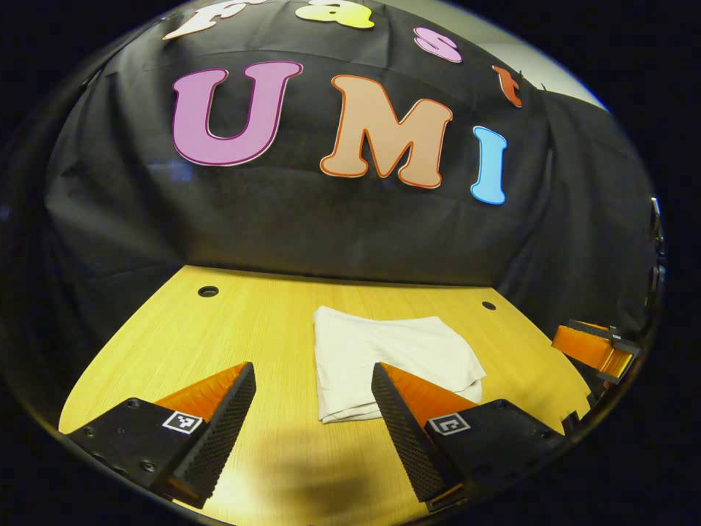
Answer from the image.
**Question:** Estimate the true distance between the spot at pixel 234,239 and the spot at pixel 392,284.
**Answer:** 47.1 centimeters

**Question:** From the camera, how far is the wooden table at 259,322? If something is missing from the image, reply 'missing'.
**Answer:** 45.7 centimeters

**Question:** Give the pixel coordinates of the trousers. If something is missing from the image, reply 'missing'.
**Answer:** missing

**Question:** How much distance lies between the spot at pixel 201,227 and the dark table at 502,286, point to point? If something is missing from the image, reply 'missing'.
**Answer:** missing

